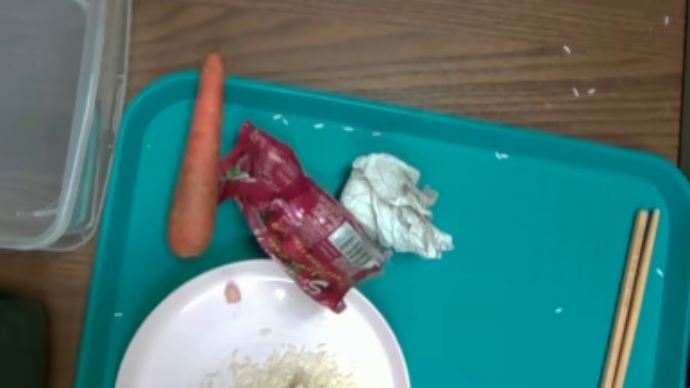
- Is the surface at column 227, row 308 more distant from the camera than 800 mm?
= no
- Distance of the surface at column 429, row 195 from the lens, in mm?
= 381
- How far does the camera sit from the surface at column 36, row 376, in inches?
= 13.7
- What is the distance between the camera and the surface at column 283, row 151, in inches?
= 14.9
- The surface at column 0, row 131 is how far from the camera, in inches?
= 14.3
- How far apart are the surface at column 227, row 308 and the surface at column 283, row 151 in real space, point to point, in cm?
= 10.8
